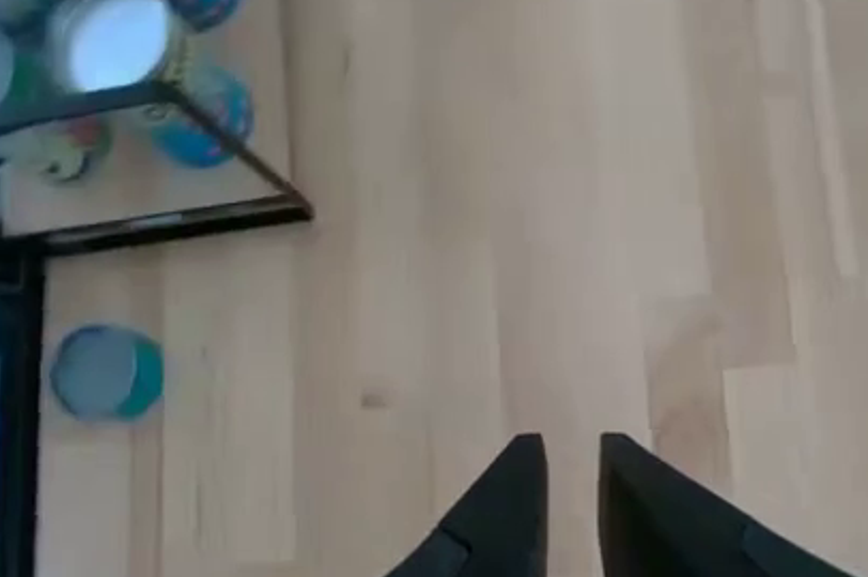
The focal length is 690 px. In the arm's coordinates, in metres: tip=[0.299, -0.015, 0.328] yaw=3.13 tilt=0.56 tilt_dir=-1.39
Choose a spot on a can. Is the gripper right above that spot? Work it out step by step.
Can: at (118, 43)
Going straight down, the gripper lands at: (584, 476)
Offset right in the picture ≈ -0.240 m
Offset up in the picture ≈ 0.224 m
Picture right, in the arm's axes = (cos(yaw), sin(yaw)) = (cos(3.13), sin(3.13)) = (-1.000, 0.012)
Picture up, in the arm's axes = (-sin(yaw), cos(yaw)) = (-0.012, -1.000)
Move = offset right × picture right + offset up × picture up = -0.240 × (-1.000, 0.012) + 0.224 × (-0.012, -1.000) = (0.237, -0.227) m
Target = tip + move = (0.299, -0.015) + (0.237, -0.227) = (0.536, -0.242) m
Length of the move = √(0.237² + (-0.227)²) = 0.328 m
Lined up (within 0.02 m)? 0.328 ≥ 0.02, so no
